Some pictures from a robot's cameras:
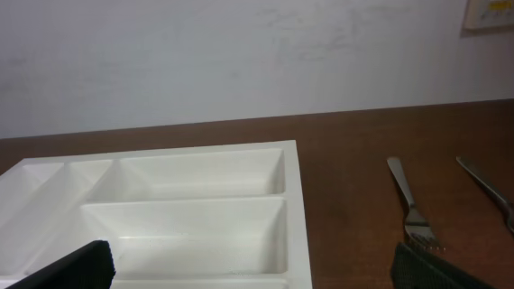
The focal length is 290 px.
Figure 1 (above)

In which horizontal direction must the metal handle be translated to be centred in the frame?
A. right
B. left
B
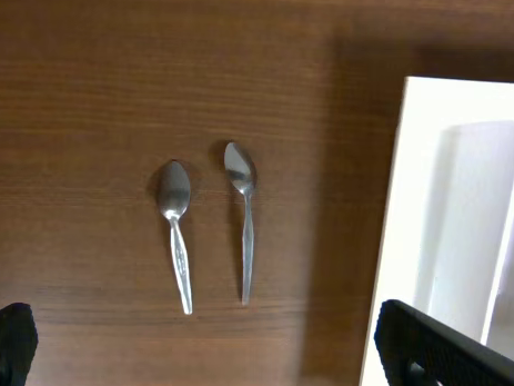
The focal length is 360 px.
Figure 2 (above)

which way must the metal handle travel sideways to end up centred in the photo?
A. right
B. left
A
